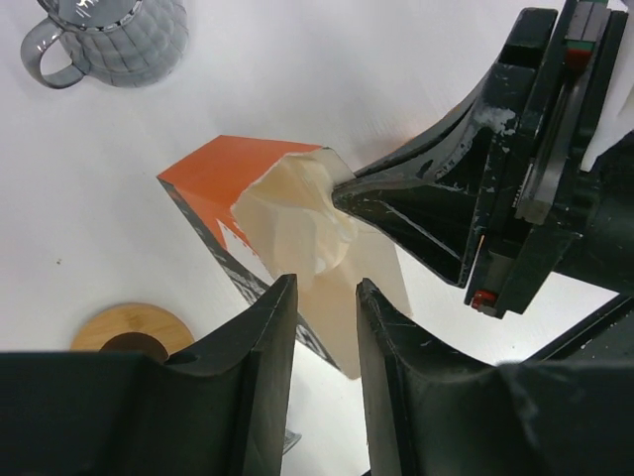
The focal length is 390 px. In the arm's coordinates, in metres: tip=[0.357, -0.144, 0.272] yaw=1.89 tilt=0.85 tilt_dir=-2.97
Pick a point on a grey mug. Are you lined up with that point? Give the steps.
Grey mug: pixel (113, 30)
Where the gripper would land if it went straight down: (308, 271)
Gap right in the image ~ -0.130 m
Gap up in the image ~ 0.166 m
Image right, in the arm's axes = (cos(yaw), sin(yaw)) = (cos(1.89), sin(1.89)) = (-0.314, 0.949)
Image up, in the arm's axes = (-sin(yaw), cos(yaw)) = (-0.949, -0.314)
Move = gap right * image right + gap up * image up = -0.130 * (-0.314, 0.949) + 0.166 * (-0.949, -0.314) = (-0.117, -0.175) m
Target = tip + move = (0.357, -0.144) + (-0.117, -0.175) = (0.240, -0.319) m
Distance to move = sqrt((-0.117)**2 + (-0.175)**2) = 0.211 m
Lined up (within 0.02 m)? 0.211 >= 0.02, so no
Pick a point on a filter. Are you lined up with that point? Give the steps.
Filter: pixel (298, 223)
Where the gripper would land if it went straight down: (308, 271)
Gap right in the image ~ -0.005 m
Gap up in the image ~ 0.026 m
Image right, in the arm's axes = (cos(yaw), sin(yaw)) = (cos(1.89), sin(1.89)) = (-0.314, 0.949)
Image up, in the arm's axes = (-sin(yaw), cos(yaw)) = (-0.949, -0.314)
Move = gap right * image right + gap up * image up = -0.005 * (-0.314, 0.949) + 0.026 * (-0.949, -0.314) = (-0.023, -0.013) m
Target = tip + move = (0.357, -0.144) + (-0.023, -0.013) = (0.334, -0.157) m
Distance to move = sqrt((-0.023)**2 + (-0.013)**2) = 0.026 m
Lined up (within 0.02 m)? 0.026 >= 0.02, so no
